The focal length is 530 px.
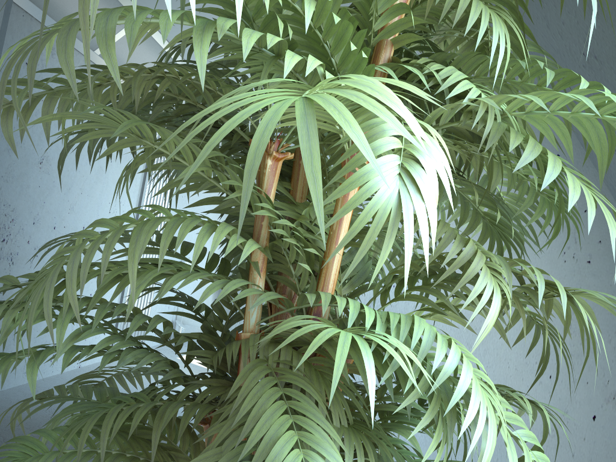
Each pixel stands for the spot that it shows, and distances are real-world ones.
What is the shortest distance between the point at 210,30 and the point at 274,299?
370 mm

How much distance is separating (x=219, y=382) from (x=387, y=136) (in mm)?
438

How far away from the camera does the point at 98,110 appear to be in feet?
2.08

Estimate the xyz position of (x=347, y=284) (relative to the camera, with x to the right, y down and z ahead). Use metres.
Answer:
(0.06, 0.08, 0.77)

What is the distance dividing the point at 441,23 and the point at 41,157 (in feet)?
5.34

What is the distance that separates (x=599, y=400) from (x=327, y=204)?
1.39 meters

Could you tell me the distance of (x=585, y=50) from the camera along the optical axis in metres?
1.46

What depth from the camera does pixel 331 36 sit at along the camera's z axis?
61 cm

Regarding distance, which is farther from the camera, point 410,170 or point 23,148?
point 23,148

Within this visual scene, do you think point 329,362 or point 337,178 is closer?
point 337,178

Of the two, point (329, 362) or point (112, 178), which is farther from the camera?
point (112, 178)

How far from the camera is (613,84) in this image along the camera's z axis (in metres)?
1.41

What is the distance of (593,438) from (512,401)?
3.41 ft

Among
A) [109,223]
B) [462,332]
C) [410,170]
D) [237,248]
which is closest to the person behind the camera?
[410,170]

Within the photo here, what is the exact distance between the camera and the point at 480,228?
1126 millimetres

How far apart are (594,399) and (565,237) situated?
0.51 meters

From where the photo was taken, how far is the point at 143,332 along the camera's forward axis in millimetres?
1899

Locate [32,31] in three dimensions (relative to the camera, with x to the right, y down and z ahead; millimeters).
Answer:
(-1069, -773, 2068)

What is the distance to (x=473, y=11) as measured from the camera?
66cm

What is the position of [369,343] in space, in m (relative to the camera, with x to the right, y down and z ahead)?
(0.07, 0.13, 0.63)

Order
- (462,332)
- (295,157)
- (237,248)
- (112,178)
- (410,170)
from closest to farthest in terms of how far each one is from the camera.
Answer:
(410,170)
(295,157)
(237,248)
(462,332)
(112,178)

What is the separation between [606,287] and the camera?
1.69 m

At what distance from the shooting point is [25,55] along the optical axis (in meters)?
0.42
